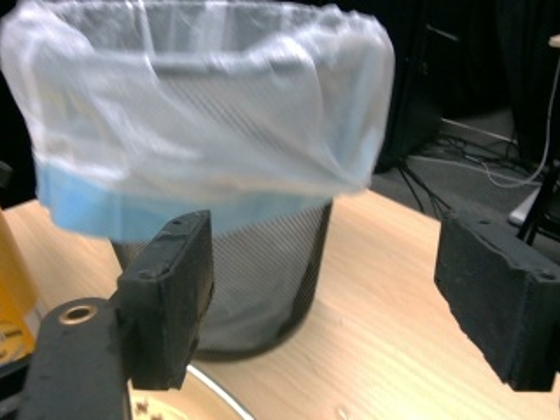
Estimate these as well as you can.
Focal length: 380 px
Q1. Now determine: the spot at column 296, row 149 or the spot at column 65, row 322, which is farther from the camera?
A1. spot at column 296, row 149

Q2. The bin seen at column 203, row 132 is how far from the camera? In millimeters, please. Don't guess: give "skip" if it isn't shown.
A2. 185

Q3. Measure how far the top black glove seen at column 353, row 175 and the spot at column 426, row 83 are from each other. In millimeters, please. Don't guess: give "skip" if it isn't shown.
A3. skip

